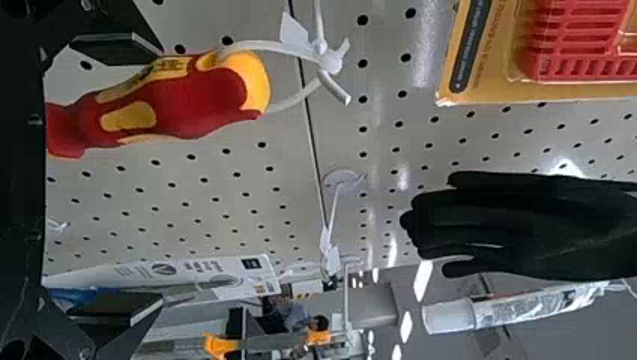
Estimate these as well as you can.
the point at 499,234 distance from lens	0.248 m
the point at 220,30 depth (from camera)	0.191 m
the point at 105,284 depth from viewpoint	0.244 m
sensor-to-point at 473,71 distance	0.132 m
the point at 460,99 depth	0.139 m
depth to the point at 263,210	0.330 m
